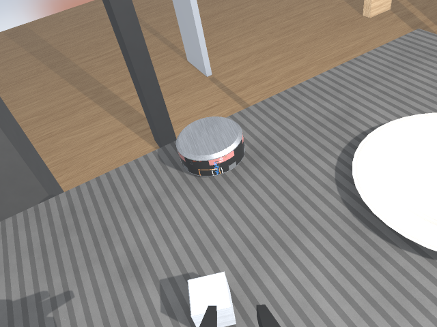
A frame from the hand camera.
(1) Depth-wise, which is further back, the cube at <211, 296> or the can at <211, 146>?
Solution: can
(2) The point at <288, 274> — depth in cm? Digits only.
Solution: 34.0
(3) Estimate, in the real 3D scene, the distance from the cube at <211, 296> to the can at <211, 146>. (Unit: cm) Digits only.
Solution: 19.0
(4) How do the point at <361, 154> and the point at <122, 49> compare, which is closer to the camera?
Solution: point at <361, 154>
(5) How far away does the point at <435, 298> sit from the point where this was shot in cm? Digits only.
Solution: 30.1
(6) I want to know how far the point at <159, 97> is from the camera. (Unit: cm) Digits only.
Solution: 170.0
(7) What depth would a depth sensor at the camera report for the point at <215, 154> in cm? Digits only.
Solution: 42.9
